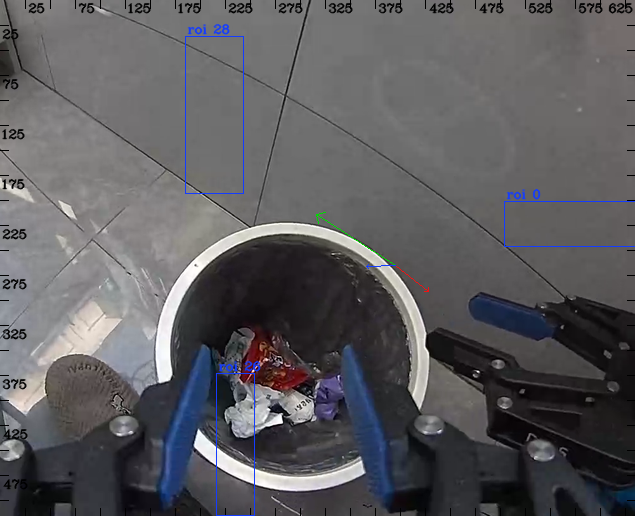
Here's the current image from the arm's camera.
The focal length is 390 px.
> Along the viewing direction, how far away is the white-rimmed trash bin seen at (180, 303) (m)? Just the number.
0.322
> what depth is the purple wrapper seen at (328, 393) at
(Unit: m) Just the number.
0.466
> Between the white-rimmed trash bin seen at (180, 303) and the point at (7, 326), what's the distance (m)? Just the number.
0.426
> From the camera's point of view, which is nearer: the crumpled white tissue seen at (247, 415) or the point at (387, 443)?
point at (387, 443)
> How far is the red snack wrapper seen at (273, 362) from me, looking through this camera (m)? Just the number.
0.473
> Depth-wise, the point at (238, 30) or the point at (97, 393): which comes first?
point at (238, 30)
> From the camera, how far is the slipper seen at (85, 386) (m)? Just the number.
0.437
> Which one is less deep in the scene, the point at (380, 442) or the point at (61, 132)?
point at (380, 442)
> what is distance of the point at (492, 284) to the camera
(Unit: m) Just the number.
0.467
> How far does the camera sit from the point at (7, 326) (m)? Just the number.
0.484
